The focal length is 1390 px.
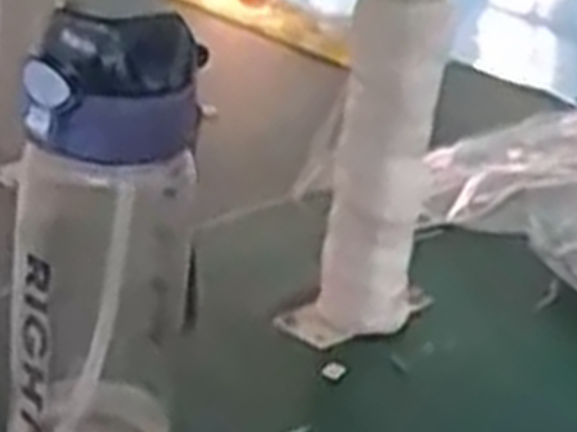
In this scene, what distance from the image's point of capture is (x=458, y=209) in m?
0.94

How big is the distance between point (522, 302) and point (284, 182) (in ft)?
1.61

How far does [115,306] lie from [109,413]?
0.05m

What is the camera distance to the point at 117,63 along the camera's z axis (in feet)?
1.76

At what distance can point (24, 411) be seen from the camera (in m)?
0.59

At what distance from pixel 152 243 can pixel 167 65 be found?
9.5 cm

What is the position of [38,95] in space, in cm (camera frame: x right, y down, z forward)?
(-9.7, -4.7, 53.7)

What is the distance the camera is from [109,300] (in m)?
0.61

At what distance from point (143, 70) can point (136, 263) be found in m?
0.10

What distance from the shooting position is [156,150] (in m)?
0.56

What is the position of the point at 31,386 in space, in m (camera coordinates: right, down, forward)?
(-0.109, 0.073, 0.583)

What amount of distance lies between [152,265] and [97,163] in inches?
3.36

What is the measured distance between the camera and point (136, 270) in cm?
61.4

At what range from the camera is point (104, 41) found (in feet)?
1.74

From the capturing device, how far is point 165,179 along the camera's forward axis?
1.875 feet

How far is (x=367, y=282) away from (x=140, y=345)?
8.43 inches

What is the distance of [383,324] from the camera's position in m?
0.81

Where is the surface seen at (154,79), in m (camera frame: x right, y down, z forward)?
(-0.053, -0.054, 0.549)
